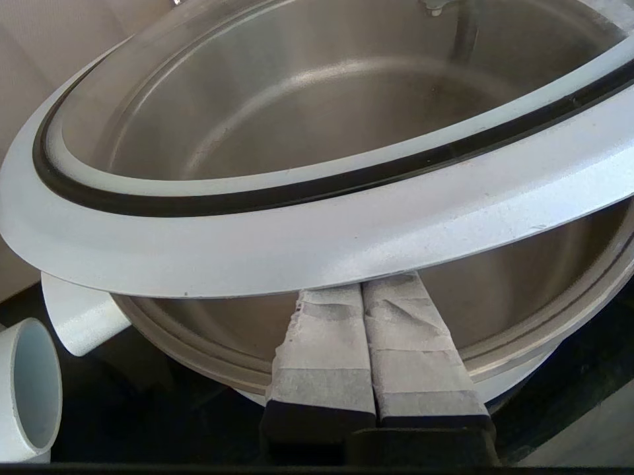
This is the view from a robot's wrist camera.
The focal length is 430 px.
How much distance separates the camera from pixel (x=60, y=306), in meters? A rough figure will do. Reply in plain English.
The distance from the camera to pixel (x=60, y=306) is 0.24 m.
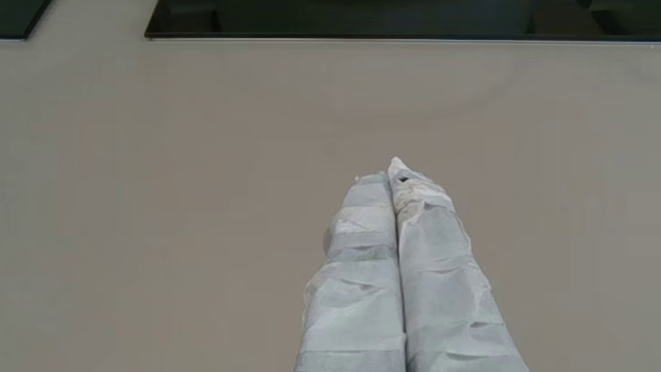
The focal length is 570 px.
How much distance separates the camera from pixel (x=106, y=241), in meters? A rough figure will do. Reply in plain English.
The distance from the camera to pixel (x=106, y=241) is 0.29 m.
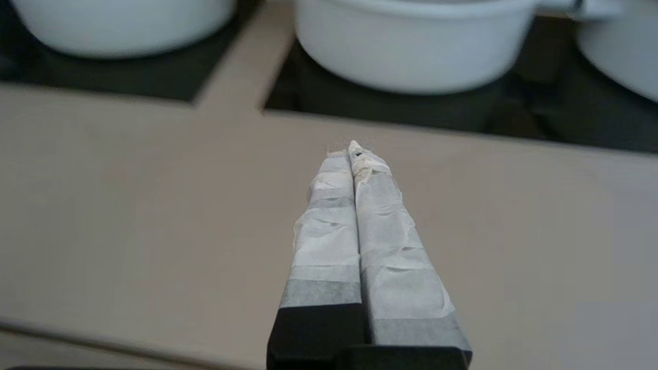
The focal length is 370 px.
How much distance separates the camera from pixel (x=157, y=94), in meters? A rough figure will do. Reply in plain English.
The distance from the camera to pixel (x=157, y=94) is 0.46 m.
